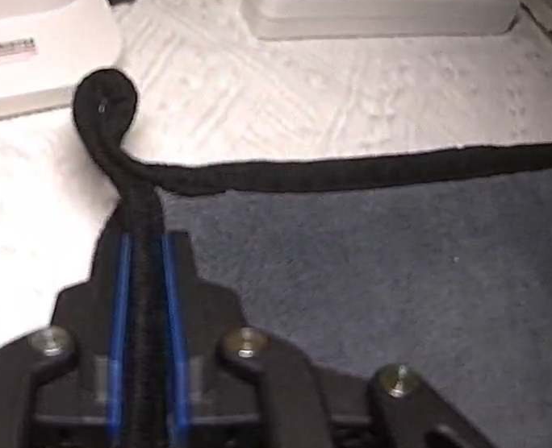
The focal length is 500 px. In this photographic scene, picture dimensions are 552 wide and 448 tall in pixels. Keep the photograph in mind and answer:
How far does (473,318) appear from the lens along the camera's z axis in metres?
0.154

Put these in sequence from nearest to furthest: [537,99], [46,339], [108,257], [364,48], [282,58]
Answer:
1. [46,339]
2. [108,257]
3. [282,58]
4. [364,48]
5. [537,99]

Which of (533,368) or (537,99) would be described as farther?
(537,99)

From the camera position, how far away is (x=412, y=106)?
0.706ft

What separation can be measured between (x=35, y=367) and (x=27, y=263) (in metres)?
0.066

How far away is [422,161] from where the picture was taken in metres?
0.188

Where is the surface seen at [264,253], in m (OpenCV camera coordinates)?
(-0.003, 0.009, 0.148)

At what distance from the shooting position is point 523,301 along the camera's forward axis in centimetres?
16.3

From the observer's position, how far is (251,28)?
0.212 meters

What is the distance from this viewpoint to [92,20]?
0.587ft

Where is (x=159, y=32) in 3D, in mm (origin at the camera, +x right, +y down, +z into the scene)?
(-48, -82, 196)

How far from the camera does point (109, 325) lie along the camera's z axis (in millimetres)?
87

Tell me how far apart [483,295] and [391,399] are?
99mm

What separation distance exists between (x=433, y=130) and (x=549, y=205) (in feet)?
0.211

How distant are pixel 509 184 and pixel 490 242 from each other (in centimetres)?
3.5

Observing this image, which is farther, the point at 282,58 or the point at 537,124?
the point at 537,124

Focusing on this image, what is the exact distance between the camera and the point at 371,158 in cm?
18.4

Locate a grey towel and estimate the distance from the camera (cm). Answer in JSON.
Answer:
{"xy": [426, 312], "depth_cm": 15.1}
